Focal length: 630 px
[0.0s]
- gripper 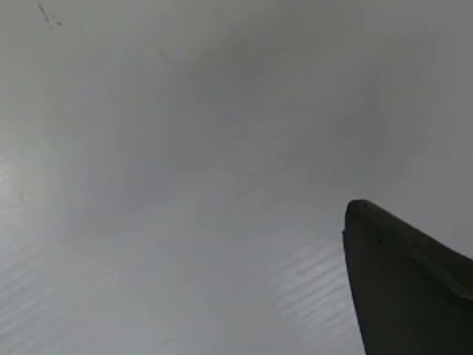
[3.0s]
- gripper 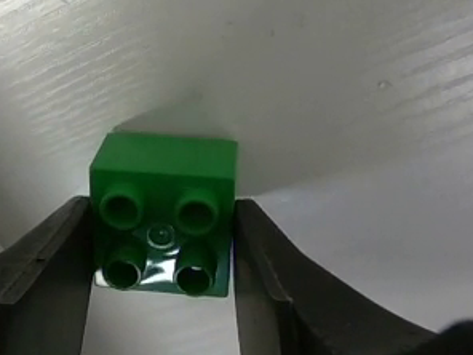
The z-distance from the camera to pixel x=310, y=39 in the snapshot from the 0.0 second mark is 29.6 centimetres.
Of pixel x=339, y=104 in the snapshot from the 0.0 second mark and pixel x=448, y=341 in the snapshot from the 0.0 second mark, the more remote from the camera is pixel x=339, y=104 in the snapshot from the 0.0 second mark.
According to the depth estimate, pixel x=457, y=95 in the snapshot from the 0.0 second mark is 31.5 centimetres from the camera.
